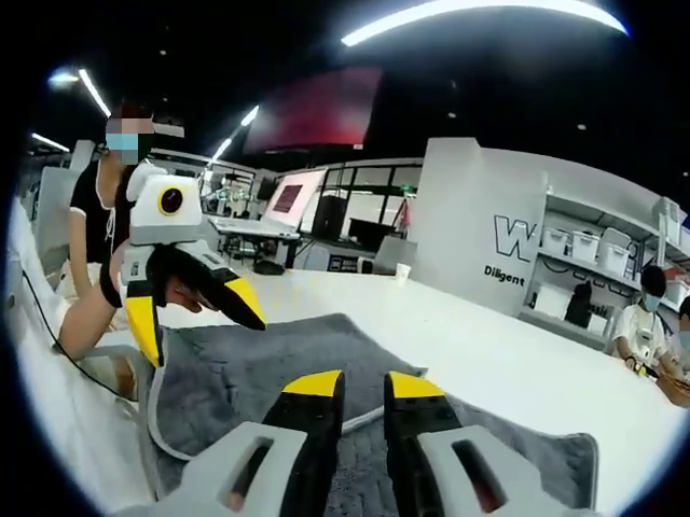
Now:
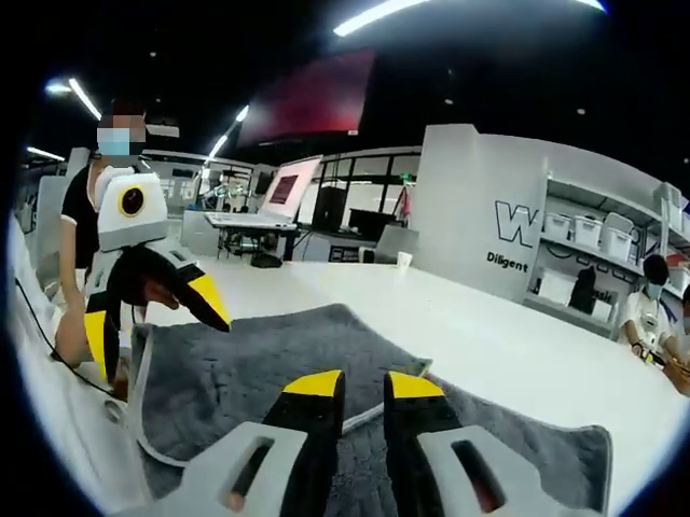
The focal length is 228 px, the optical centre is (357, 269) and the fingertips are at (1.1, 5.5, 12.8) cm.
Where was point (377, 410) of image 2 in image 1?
[377, 413]
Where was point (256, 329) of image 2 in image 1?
[263, 334]
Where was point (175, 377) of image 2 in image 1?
[188, 377]
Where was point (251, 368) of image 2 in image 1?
[259, 371]
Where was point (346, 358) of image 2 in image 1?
[347, 364]
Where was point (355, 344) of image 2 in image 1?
[355, 351]
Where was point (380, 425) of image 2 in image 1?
[379, 427]
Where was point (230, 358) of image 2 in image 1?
[239, 361]
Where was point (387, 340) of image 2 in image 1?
[385, 350]
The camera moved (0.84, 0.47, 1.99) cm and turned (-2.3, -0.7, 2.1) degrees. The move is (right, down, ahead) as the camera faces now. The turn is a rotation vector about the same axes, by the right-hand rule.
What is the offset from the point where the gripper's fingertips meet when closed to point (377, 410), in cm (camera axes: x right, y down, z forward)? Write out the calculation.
Match in image 1: (377, 413)
Lens distortion: too large to triangulate
Depth by eye ≈ 17.4 cm
Right of the camera ≈ 1.8 cm
Down from the camera ≈ 12.6 cm
Offset = (right, down, depth) - fingertips = (1.8, 12.6, 17.4) - (1.1, 5.5, 12.8) = (0.7, 7.1, 4.6) cm
If I closed now, would that point be between the fingertips? no
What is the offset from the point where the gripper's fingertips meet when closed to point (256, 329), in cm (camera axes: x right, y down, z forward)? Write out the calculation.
Match in image 1: (263, 334)
Lens distortion: small
Without the rotation = (263, 334) rotated by (2.3, 0.7, -2.1) degrees = (269, 327)
Parallax in x = 269 - 256 = 13 px
Pixels from centre = 269 - 357 = -88 px
Depth = (focal length * move right - pixels from centre * move ahead) / parallax = (228 * 0.84 - (-88) * 1.99) / 13 = (191.52 - (-175.12)) / 13 = 366.64 / 13 = 28.2 cm
Right of the camera ≈ -13.8 cm
Down from the camera ≈ 8.1 cm
Offset = (right, down, depth) - fingertips = (-13.8, 8.1, 28.2) - (1.1, 5.5, 12.8) = (-14.9, 2.6, 15.4) cm
If I closed now, would that point be between the fingertips? no
